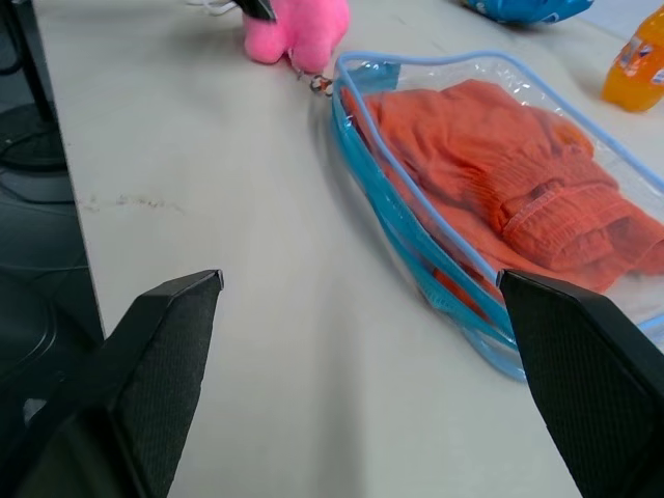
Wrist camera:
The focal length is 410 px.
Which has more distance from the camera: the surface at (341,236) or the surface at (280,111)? the surface at (280,111)
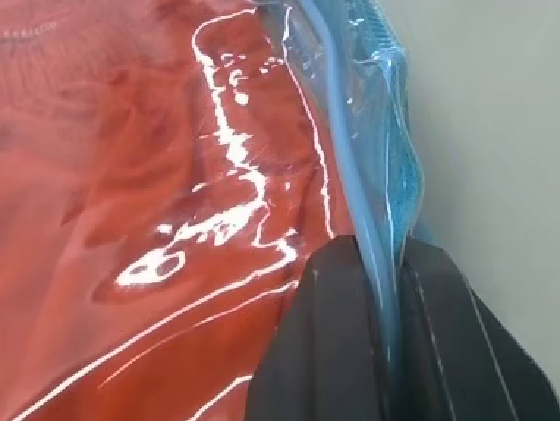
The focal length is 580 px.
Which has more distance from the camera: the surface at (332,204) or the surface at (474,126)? the surface at (474,126)
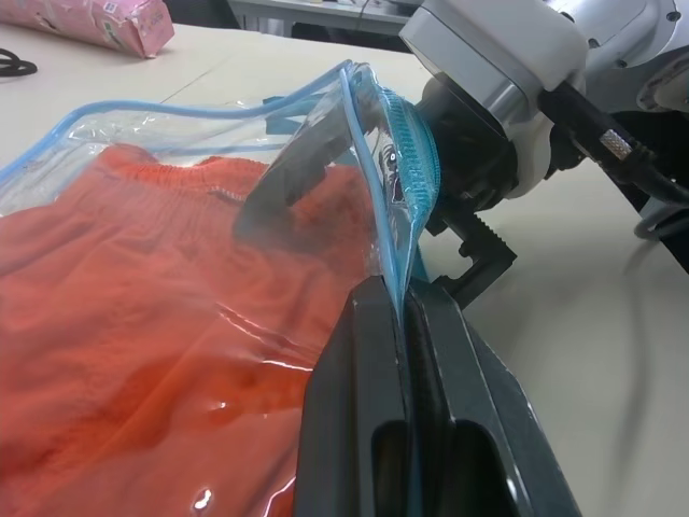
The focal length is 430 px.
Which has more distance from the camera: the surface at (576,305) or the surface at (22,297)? the surface at (576,305)
